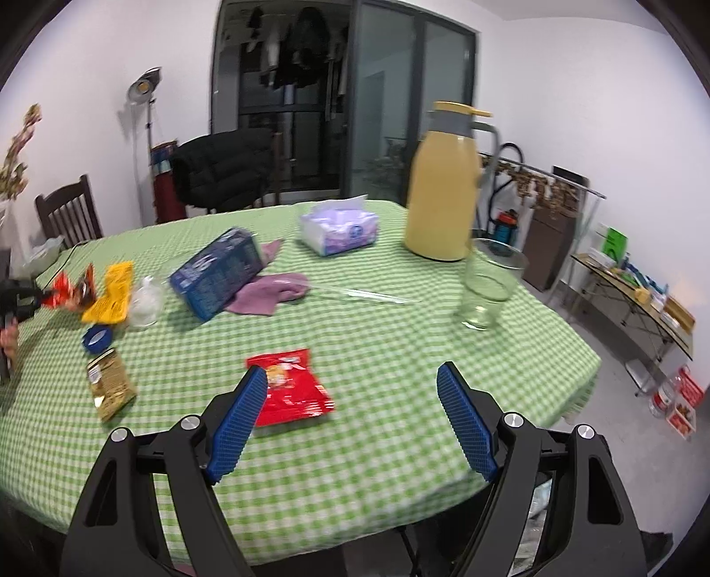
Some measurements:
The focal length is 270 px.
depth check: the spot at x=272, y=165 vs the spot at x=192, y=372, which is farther The spot at x=272, y=165
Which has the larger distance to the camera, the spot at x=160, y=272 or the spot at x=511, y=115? The spot at x=511, y=115
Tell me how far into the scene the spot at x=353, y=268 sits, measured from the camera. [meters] 0.466 m
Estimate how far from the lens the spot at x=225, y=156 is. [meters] 0.970 m
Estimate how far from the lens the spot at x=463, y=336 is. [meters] 0.333 m
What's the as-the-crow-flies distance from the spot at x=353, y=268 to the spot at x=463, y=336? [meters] 0.218 m
